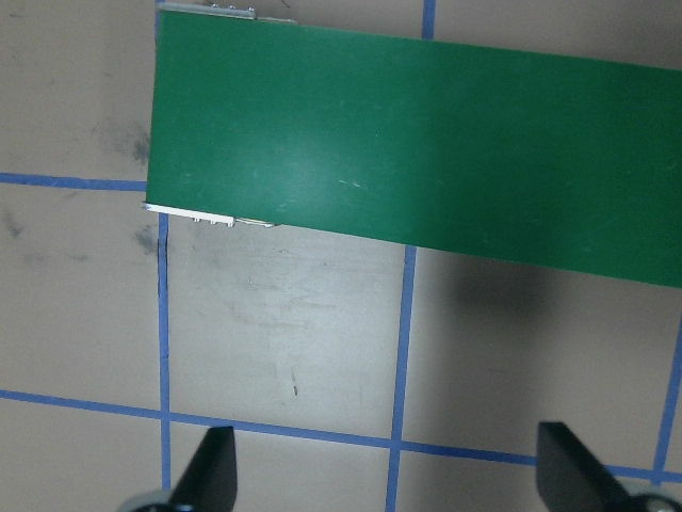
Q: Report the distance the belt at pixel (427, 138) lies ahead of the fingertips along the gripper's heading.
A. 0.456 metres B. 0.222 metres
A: B. 0.222 metres
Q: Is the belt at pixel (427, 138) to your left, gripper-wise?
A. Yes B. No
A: B. No
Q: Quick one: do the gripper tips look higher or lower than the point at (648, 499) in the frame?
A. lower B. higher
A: B. higher
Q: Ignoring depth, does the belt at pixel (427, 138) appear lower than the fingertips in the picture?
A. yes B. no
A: B. no
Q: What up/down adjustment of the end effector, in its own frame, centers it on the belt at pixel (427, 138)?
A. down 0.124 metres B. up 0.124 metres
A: B. up 0.124 metres
